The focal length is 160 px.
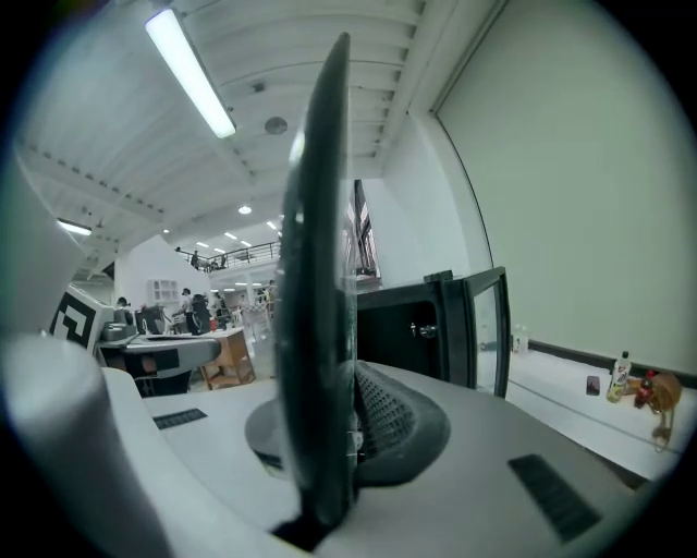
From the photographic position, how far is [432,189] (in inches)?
54.10

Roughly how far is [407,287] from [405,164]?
6.797ft

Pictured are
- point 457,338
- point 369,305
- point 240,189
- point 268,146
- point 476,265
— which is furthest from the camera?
point 240,189

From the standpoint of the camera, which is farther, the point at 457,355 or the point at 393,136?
the point at 393,136

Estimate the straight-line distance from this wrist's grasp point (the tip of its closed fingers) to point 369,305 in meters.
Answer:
0.26

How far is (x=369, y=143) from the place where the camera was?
2066mm

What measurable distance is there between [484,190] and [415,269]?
1.20 meters

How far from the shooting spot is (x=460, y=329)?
0.25m

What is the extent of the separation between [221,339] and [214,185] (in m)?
2.28

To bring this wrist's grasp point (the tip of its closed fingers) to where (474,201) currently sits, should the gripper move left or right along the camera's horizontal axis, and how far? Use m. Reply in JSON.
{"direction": "right", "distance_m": 1.049}

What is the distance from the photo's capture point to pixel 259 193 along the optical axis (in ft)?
7.36

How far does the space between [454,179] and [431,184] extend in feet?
0.83

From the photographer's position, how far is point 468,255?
1.11 metres

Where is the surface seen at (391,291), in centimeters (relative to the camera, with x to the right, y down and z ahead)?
(8.4, 2.4, 34.2)

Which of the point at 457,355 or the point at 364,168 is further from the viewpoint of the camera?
the point at 364,168

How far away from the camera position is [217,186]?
76.36 inches

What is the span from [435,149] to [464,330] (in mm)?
1685

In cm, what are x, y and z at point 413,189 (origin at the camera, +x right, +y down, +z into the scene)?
(71.9, -105.9, 171.1)

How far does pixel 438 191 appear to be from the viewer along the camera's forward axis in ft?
4.28

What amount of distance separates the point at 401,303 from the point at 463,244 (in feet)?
3.84

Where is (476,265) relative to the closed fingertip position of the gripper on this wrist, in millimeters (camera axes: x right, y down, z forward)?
(975, -166, 989)

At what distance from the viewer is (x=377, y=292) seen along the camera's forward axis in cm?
35.0

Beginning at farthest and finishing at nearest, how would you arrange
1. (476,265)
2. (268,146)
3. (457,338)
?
(268,146)
(476,265)
(457,338)

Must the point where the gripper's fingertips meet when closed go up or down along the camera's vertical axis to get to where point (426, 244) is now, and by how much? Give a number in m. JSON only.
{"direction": "up", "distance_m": 0.439}

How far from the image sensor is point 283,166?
210.2cm

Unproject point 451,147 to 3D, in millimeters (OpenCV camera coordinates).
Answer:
(949, -1260, 1170)
